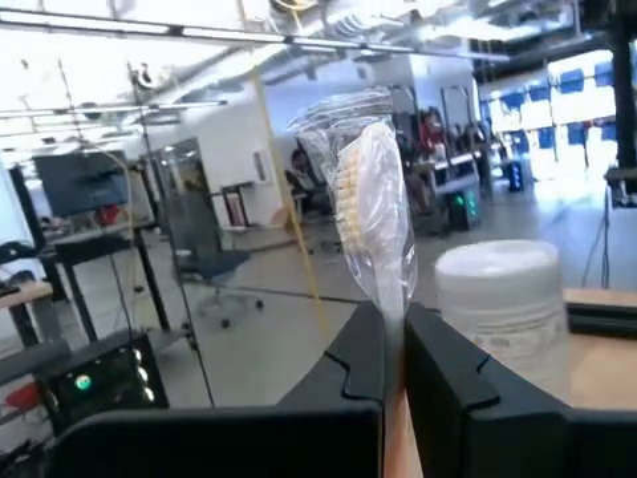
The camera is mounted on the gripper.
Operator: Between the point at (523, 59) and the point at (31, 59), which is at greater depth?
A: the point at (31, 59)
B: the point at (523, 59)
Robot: B
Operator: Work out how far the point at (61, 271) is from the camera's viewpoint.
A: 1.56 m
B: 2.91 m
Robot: B
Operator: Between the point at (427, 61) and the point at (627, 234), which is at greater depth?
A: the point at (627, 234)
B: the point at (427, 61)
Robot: B
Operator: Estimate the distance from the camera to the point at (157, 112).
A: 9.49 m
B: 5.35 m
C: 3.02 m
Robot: B
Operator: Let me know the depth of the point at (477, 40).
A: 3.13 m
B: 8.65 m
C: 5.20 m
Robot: C
